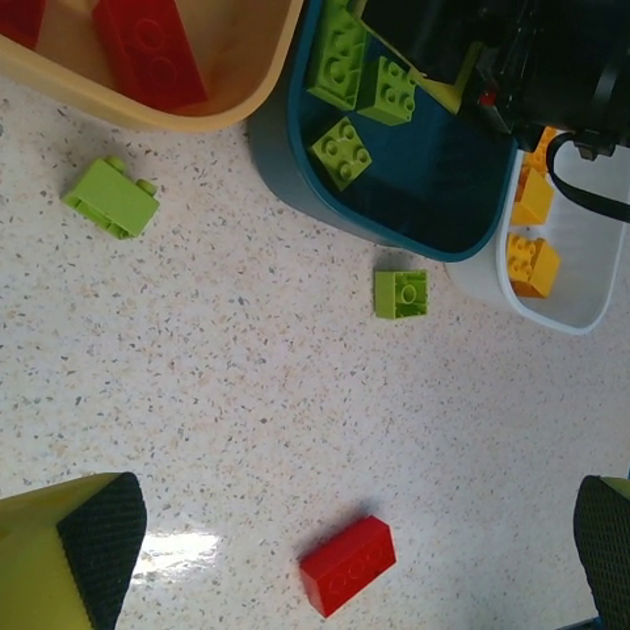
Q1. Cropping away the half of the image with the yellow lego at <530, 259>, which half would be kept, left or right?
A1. left

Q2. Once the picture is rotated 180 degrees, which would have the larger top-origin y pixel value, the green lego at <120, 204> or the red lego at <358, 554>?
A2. the green lego

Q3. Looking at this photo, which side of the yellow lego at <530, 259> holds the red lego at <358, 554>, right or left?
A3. left

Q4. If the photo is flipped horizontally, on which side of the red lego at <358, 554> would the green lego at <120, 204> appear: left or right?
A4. right

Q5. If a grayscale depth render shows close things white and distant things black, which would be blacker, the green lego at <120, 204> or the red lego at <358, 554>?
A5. the red lego

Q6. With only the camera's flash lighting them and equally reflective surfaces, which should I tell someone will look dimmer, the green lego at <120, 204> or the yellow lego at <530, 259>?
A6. the yellow lego

